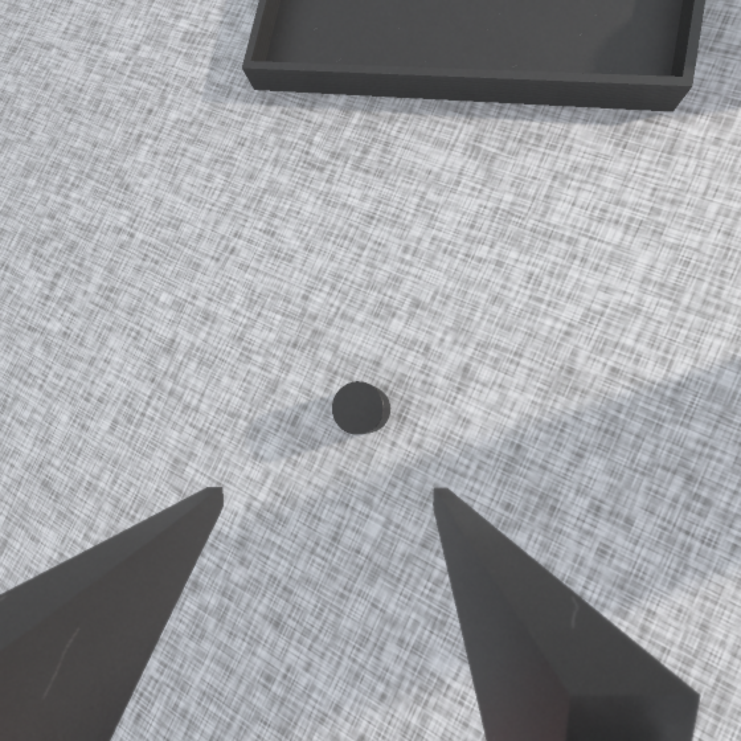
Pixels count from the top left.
Relative to where the gripper currently aims, the cylinder at x=360, y=408 lies 8 mm to the right and 1 mm up.
From the hand camera's perspective, point x=507, y=98 is offset from the gripper centerline by 176 mm up.
The approach depth from the fingertips to point x=695, y=458 is about 81 mm.
Compared with the jaws, point x=435, y=486 is off to the right.
